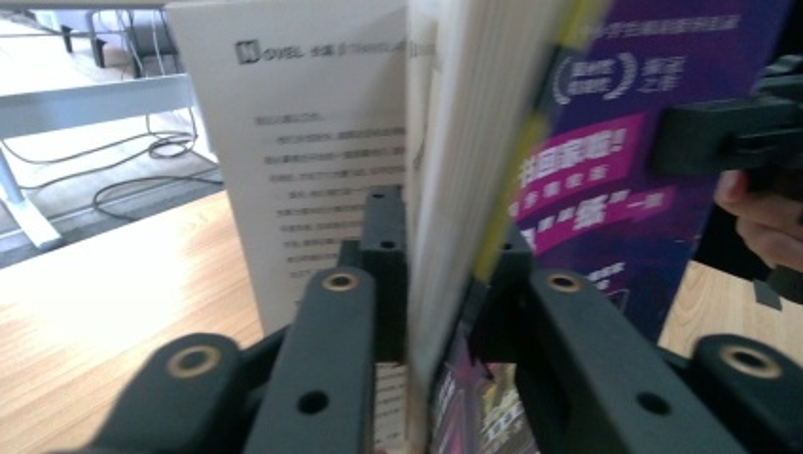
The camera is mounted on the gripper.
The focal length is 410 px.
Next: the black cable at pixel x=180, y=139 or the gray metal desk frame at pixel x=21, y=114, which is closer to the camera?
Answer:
gray metal desk frame
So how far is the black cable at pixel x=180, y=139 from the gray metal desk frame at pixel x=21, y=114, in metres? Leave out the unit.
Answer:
0.698
